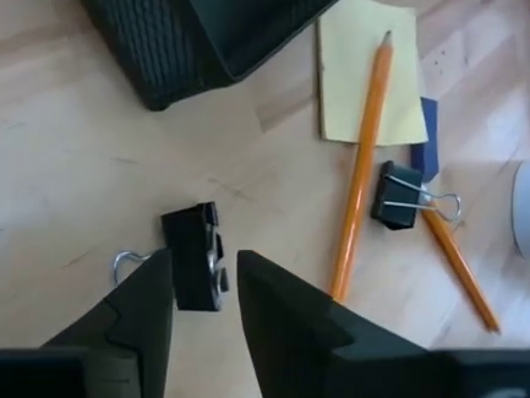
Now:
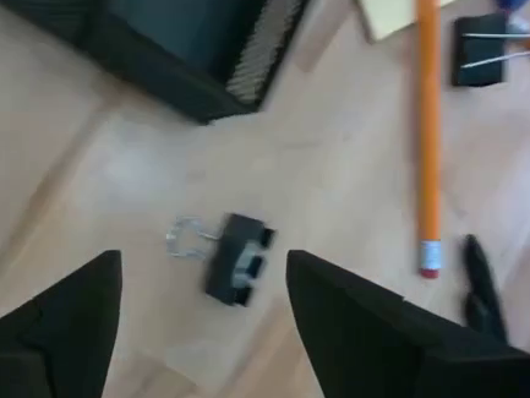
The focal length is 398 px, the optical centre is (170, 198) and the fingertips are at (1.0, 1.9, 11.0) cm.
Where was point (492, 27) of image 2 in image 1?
[409, 178]
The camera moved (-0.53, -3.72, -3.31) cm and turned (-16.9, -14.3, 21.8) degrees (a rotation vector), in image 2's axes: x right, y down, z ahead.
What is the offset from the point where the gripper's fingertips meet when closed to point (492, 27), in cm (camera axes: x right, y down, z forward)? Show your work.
Same point in image 1: (409, 178)
Lens distortion: small
With the camera's turn undone = (409, 178) rotated by (16.9, 14.3, -21.8) degrees = (548, -107)
Parallax in y = -107 − 27 = -134 px
Pixels from centre = -107 − 198 = -305 px
Depth = (focal length × move down − pixels from centre × move ahead) ÷ parallax = (398 × (-3.72) − (-305) × (-3.31)) ÷ (-134) = (-1480.56 − 1009.55) ÷ (-134) = -2490.11 ÷ (-134) = 18.6 cm
Right of the camera ≈ 15.3 cm
Down from the camera ≈ -8.1 cm
Offset = (right, down, depth) − fingertips = (15.3, -8.1, 18.6) − (1.0, 1.9, 11.0) = (14.3, -10.0, 7.6) cm
Between the fingers? no
